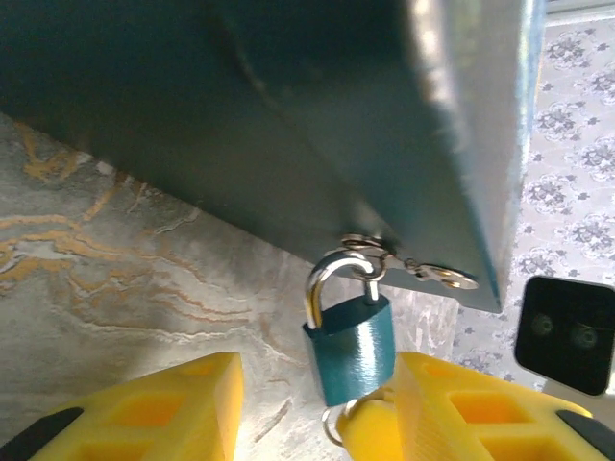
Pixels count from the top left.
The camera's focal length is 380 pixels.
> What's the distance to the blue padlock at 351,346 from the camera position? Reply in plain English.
About 0.098 meters.
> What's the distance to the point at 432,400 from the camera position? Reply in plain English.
I'd estimate 0.066 meters.
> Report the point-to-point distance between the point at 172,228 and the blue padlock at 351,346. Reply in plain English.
They're about 0.056 meters apart.
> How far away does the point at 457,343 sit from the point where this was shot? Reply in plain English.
0.614 meters or so.
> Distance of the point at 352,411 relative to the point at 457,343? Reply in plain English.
roughly 0.565 meters
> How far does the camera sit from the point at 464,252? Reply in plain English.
The depth is 0.078 meters.
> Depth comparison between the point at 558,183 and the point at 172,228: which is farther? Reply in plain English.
Farther: the point at 558,183
